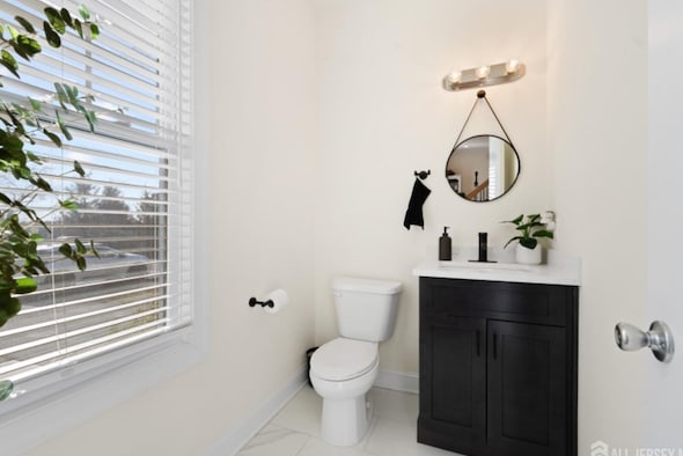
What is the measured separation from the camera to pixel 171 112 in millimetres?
1234

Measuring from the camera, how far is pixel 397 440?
1607 millimetres

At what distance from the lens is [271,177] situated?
72.1 inches

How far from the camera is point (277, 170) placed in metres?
1.89

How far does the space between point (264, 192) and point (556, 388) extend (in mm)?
1706

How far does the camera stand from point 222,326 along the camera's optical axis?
1.45m

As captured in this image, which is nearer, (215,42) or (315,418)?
(215,42)

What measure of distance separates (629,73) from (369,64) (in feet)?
5.42

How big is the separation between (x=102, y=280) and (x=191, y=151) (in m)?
0.60

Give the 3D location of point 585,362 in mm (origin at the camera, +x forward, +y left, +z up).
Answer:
(1211, -975, -541)

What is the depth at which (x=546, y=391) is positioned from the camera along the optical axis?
1321 millimetres

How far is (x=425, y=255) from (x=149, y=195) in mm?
1615

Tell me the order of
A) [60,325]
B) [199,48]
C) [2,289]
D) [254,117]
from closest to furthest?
1. [2,289]
2. [60,325]
3. [199,48]
4. [254,117]

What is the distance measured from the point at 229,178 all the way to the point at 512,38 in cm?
190

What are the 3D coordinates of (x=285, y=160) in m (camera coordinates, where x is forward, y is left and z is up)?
(1.97, 0.36, 0.44)

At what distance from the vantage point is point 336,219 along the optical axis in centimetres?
230

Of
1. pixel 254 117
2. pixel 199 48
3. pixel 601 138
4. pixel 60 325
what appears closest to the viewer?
pixel 60 325

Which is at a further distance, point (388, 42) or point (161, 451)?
point (388, 42)

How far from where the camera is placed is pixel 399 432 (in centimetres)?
167

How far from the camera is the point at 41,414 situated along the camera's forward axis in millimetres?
815

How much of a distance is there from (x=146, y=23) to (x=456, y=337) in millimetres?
1852

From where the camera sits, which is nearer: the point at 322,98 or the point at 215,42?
the point at 215,42

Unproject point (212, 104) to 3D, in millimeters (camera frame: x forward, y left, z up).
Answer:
(1391, 589, 561)
